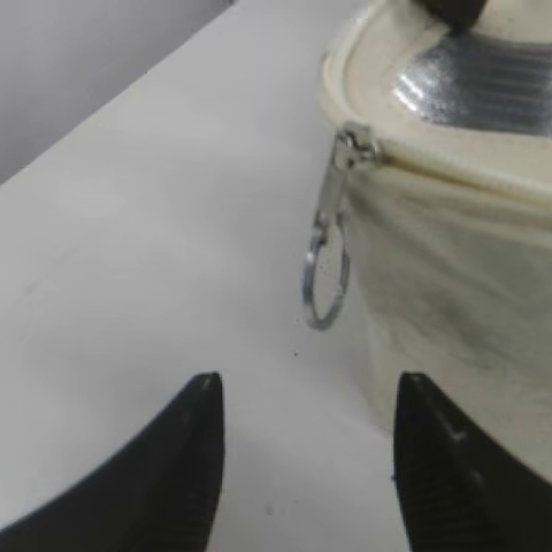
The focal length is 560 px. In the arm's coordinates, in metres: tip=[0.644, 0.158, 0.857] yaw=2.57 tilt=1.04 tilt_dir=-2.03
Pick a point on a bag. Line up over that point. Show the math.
Bag: pixel (492, 196)
Spot straight below the gripper: (354, 531)
Gap right in the picture ≈ 0.041 m
Gap up in the picture ≈ 0.027 m
Picture right, in the arm's axes = (cos(yaw), sin(yaw)) = (cos(2.57), sin(2.57)) = (-0.841, 0.541)
Picture up, in the arm's axes = (-sin(yaw), cos(yaw)) = (-0.541, -0.841)
Move = gap right · picture right + gap up · picture up = 0.041 · (-0.841, 0.541) + 0.027 · (-0.541, -0.841) = (-0.049, -0.001) m
New position = tip + move = (0.644, 0.158) + (-0.049, -0.001) = (0.595, 0.157) m
Length of the move = √((-0.049)² + (-0.001)²) = 0.049 m
Lined up before moving (within 0.02 m)? 0.049 ≥ 0.02, so no
